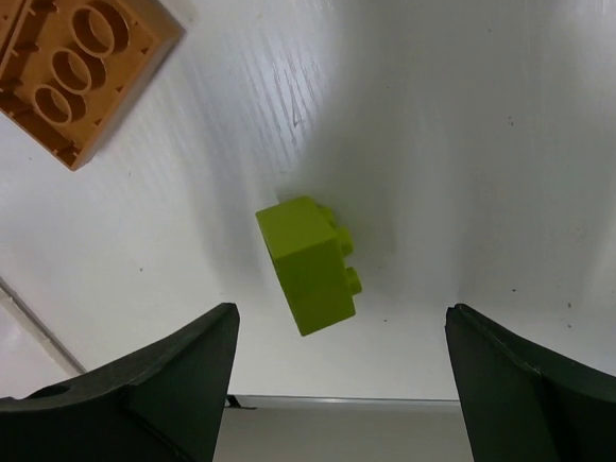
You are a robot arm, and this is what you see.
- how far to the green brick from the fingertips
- The fingertips are 3.2 cm from the green brick.
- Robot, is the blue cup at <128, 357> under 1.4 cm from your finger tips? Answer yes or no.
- I can't tell, because I don't see any blue cup.
